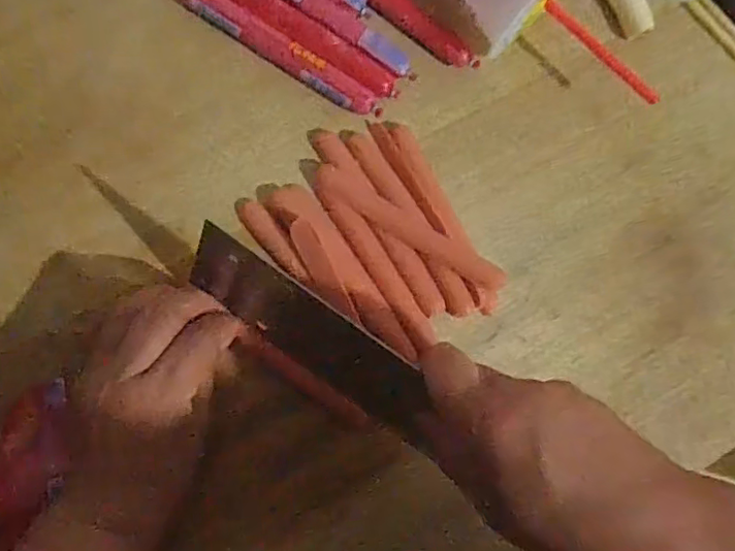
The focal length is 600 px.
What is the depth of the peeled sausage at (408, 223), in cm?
36.8
